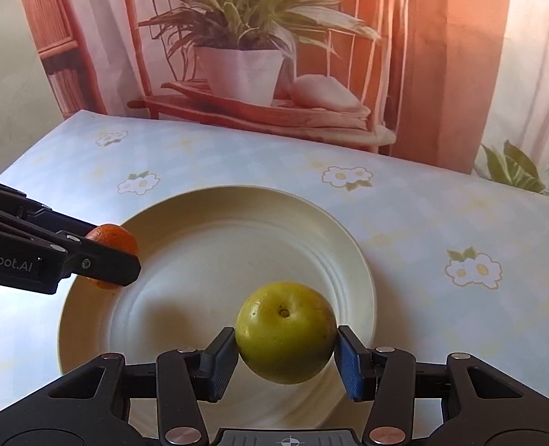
Of the two, the point at <114, 331> and the point at <452, 163>, the one nearest the camera is the point at <114, 331>.
From the viewpoint of this photo, the point at <8, 400> is 170 millimeters away.
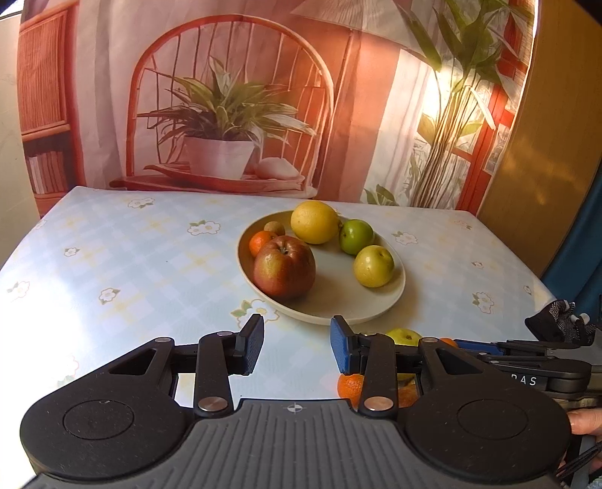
Of the two, the point at <157, 356> and the point at <485, 247>, the one nearest the camera is the point at <157, 356>.
From the viewpoint of this photo, the point at <459, 405> is 52 millimeters away.
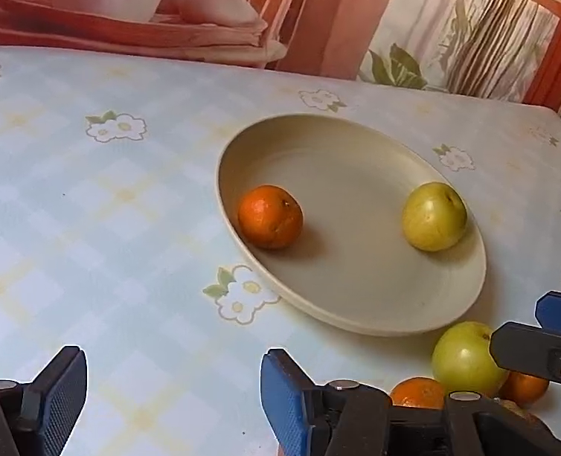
Of the two, the point at <478, 124> and the point at <91, 256>, the one nearest the camera is the point at <91, 256>.
From the viewpoint of this photo, the point at <117, 248> is 317 millimeters away.
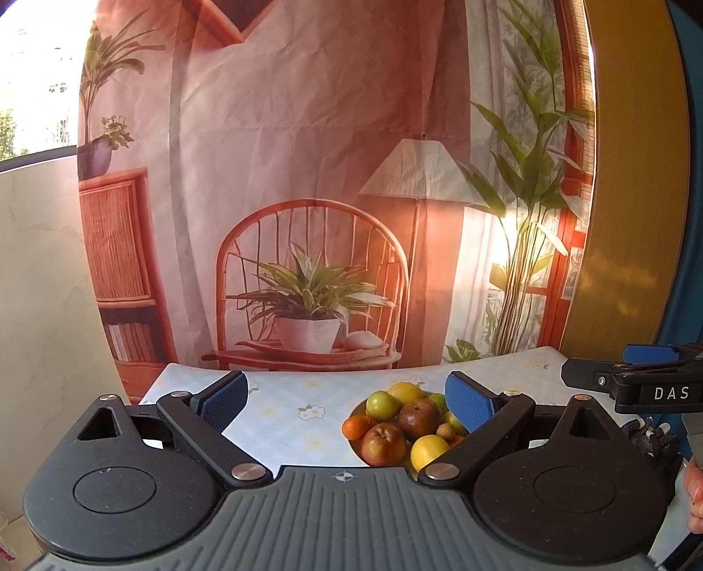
Of the two, the point at <140, 445> and the point at <463, 217>, the one nearest the camera is the point at <140, 445>.
From the viewpoint of this photo, the point at <585, 153> is 596 millimeters away.
